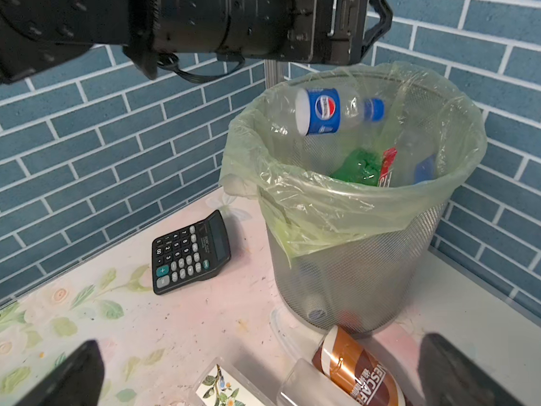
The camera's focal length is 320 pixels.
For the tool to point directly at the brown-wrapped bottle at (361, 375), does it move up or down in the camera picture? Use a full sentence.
To face the brown-wrapped bottle at (361, 375) head-on, the arm should shift in its camera frame down.

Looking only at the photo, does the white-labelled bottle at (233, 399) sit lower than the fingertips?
Yes.

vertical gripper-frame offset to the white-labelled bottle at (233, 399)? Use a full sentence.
The vertical component of the white-labelled bottle at (233, 399)'s offset from the gripper axis, in the wrist image, is 11.9 inches down.

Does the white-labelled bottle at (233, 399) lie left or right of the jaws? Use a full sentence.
With the gripper as reference, the white-labelled bottle at (233, 399) sits to the left.

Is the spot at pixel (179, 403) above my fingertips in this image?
No.

